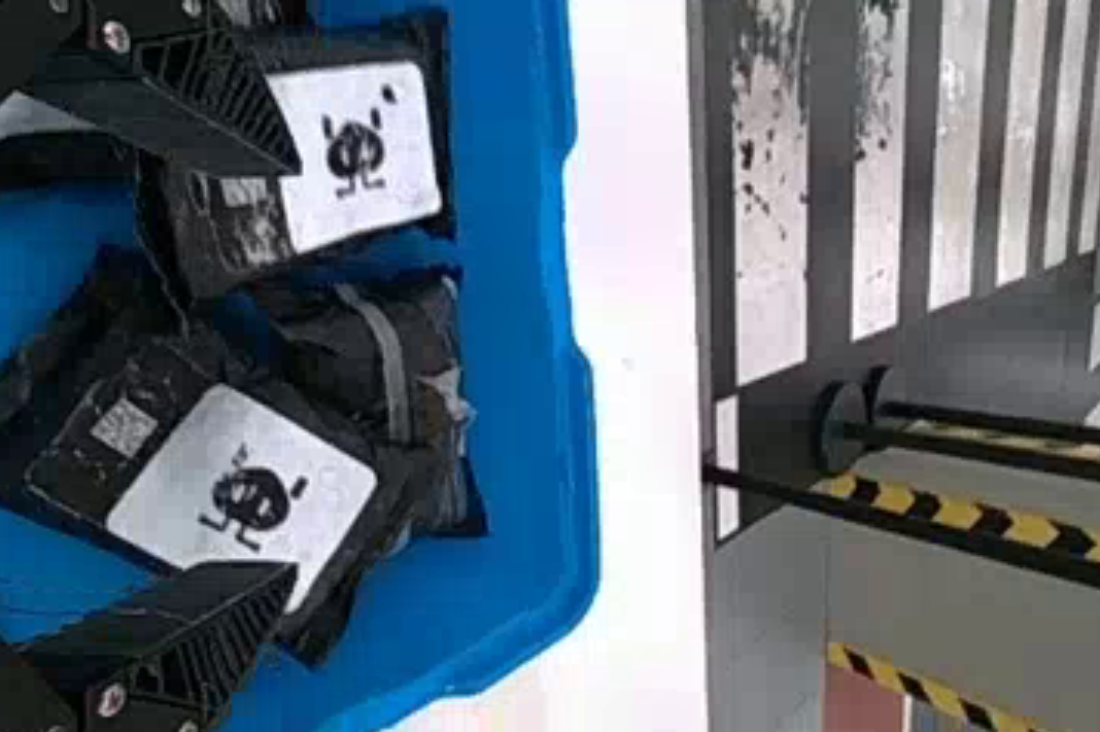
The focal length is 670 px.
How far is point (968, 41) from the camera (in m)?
2.788
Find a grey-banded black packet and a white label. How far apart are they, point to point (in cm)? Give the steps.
Grey-banded black packet: at (369, 332), depth ≈ 24.4 cm
White label: at (248, 492), depth ≈ 22.1 cm
Offset in the image plane ≈ 6.5 cm
Depth offset = 24.4 − 22.1 = 2.3 cm
Total distance = √(offset in the image plane² + depth offset²) = √(6.5² + 2.3²) = 6.9 cm
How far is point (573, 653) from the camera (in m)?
0.406
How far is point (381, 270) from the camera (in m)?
0.290
